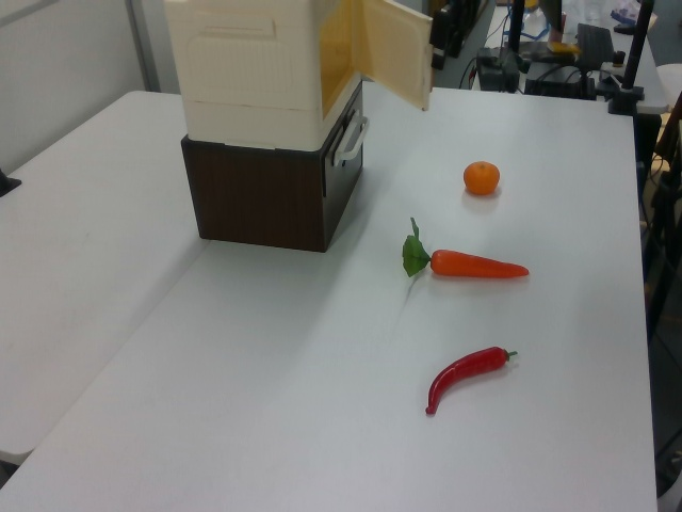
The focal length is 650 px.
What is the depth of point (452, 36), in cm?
103.8
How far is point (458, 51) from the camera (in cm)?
111.1
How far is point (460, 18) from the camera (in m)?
1.025
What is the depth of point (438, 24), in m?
1.006
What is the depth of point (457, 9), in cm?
100.5
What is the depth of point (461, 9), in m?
1.020
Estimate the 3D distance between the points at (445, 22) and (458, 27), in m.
0.041
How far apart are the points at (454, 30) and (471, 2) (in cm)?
5.5
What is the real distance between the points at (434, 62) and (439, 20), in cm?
8.2
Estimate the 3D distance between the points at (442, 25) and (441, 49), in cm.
5.3
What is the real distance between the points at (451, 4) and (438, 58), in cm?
8.6
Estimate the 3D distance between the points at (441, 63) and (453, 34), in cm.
5.1
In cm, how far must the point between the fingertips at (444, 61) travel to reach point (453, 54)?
2.8
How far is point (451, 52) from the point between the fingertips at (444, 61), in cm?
2.9
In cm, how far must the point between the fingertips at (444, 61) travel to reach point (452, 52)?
2.9
